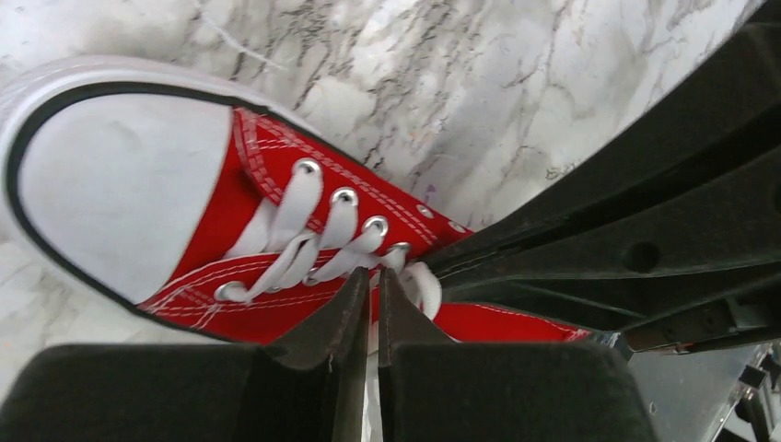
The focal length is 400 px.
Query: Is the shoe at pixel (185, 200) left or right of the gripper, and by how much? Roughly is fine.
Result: I'd say 2 inches to the left.
